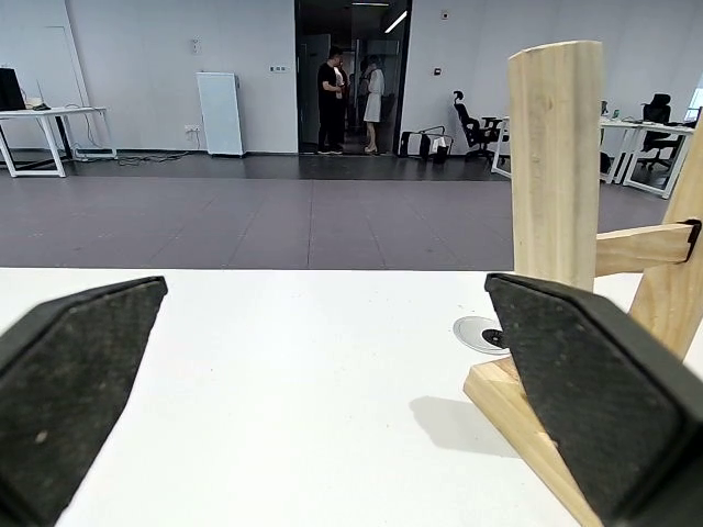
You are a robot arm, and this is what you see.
The z-distance from the camera to the spot at column 543, row 161 is 0.199 m.
From where the picture was taken, the spot at column 668, row 270 is about 0.225 m away.
The spot at column 432, row 314 lies at roughly 0.382 m from the camera.
